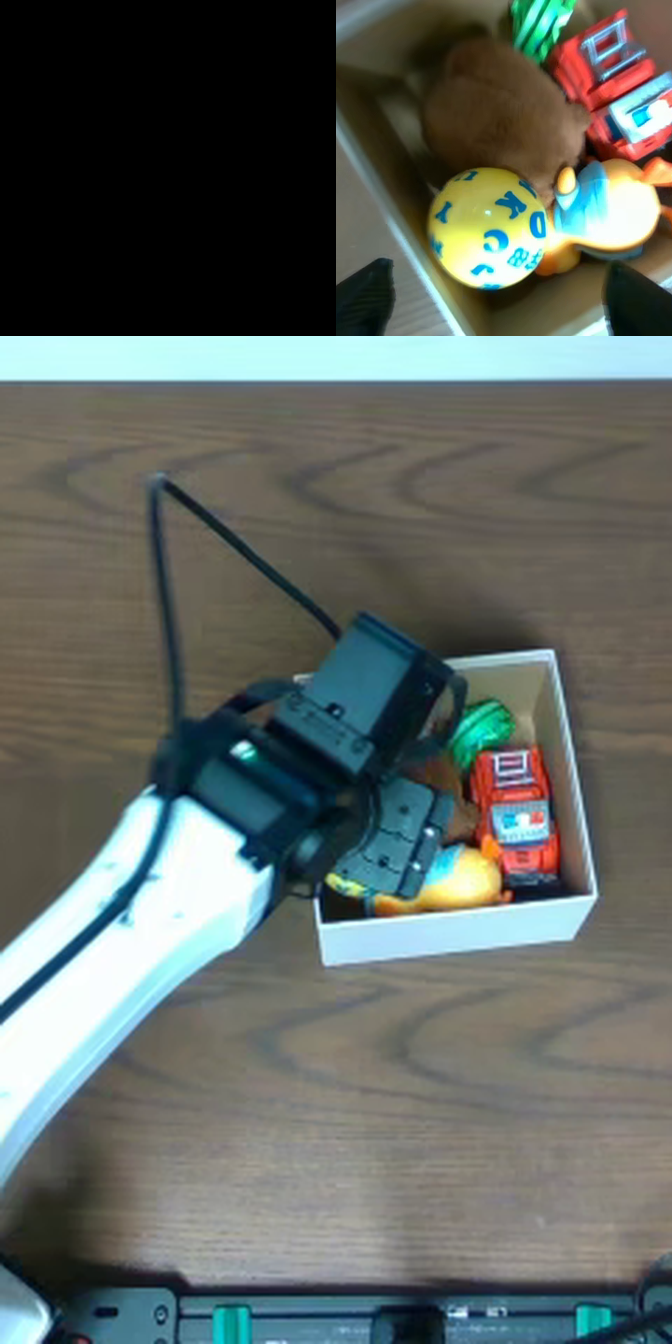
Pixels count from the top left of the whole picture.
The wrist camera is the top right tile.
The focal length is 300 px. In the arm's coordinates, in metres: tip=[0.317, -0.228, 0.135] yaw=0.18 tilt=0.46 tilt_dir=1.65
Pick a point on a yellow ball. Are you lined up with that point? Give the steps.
Yellow ball: pixel (487, 229)
Going straight down, the gripper lands at: (488, 242)
Error right in the picture ≈ -0.001 m
Error up in the picture ≈ 0.006 m
Picture right, in the arm's axes = (cos(yaw), sin(yaw)) = (cos(0.18), sin(0.18)) = (0.984, 0.179)
Picture up, in the arm's axes = (-sin(yaw), cos(yaw)) = (-0.179, 0.984)
Move = error right × picture right + error up × picture up = -0.001 × (0.984, 0.179) + 0.006 × (-0.179, 0.984) = (-0.002, 0.006) m
New position = tip + move = (0.317, -0.228) + (-0.002, 0.006) = (0.315, -0.222) m
Length of the move = √((-0.002)² + 0.006²) = 0.006 m
Lined up (within 0.02 m)? 0.006 < 0.02, so yes
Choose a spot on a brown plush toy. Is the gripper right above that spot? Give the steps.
Brown plush toy: pixel (501, 116)
Going straight down, the gripper lands at: (488, 242)
Error right in the picture ≈ 0.006 m
Error up in the picture ≈ 0.061 m
Picture right, in the arm's axes = (cos(yaw), sin(yaw)) = (cos(0.18), sin(0.18)) = (0.984, 0.179)
Picture up, in the arm's axes = (-sin(yaw), cos(yaw)) = (-0.179, 0.984)
Move = error right × picture right + error up × picture up = 0.006 × (0.984, 0.179) + 0.061 × (-0.179, 0.984) = (-0.005, 0.061) m
New position = tip + move = (0.317, -0.228) + (-0.005, 0.061) = (0.312, -0.167) m
Length of the move = √((-0.005)² + 0.061²) = 0.061 m
Lined up (within 0.02 m)? 0.061 ≥ 0.02, so no
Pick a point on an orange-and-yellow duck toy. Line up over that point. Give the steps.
Orange-and-yellow duck toy: pixel (613, 210)
Going straight down, the gripper lands at: (488, 242)
Error right in the picture ≈ 0.067 m
Error up in the picture ≈ 0.012 m
Picture right, in the arm's axes = (cos(yaw), sin(yaw)) = (cos(0.18), sin(0.18)) = (0.984, 0.179)
Picture up, in the arm's axes = (-sin(yaw), cos(yaw)) = (-0.179, 0.984)
Move = error right × picture right + error up × picture up = 0.067 × (0.984, 0.179) + 0.012 × (-0.179, 0.984) = (0.064, 0.024) m
New position = tip + move = (0.317, -0.228) + (0.064, 0.024) = (0.381, -0.204) m
Length of the move = √(0.064² + 0.024²) = 0.068 m
Lined up already (within 0.02 m)? 0.068 ≥ 0.02, so no
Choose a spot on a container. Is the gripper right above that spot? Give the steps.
Container: pixel (343, 131)
Going straight down, the gripper lands at: (488, 242)
Error right in the picture ≈ -0.066 m
Error up in the picture ≈ 0.050 m
Picture right, in the arm's axes = (cos(yaw), sin(yaw)) = (cos(0.18), sin(0.18)) = (0.984, 0.179)
Picture up, in the arm's axes = (-sin(yaw), cos(yaw)) = (-0.179, 0.984)
Move = error right × picture right + error up × picture up = -0.066 × (0.984, 0.179) + 0.050 × (-0.179, 0.984) = (-0.074, 0.037) m
New position = tip + move = (0.317, -0.228) + (-0.074, 0.037) = (0.243, -0.191) m
Length of the move = √((-0.074)² + 0.037²) = 0.083 m
Lined up (within 0.02 m)? 0.083 ≥ 0.02, so no
